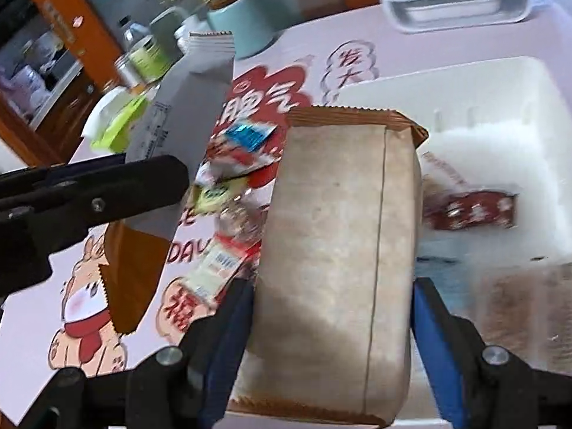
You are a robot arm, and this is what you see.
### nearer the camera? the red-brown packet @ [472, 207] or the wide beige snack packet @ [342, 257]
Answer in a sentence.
From the camera's viewpoint, the closer of the red-brown packet @ [472, 207] and the wide beige snack packet @ [342, 257] is the wide beige snack packet.

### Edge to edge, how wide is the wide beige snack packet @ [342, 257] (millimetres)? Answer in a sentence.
Width-wise, the wide beige snack packet @ [342, 257] comes in at 53 millimetres.

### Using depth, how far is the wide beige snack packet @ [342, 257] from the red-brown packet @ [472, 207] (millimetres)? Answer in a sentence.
The Euclidean distance from the wide beige snack packet @ [342, 257] to the red-brown packet @ [472, 207] measures 239 millimetres.

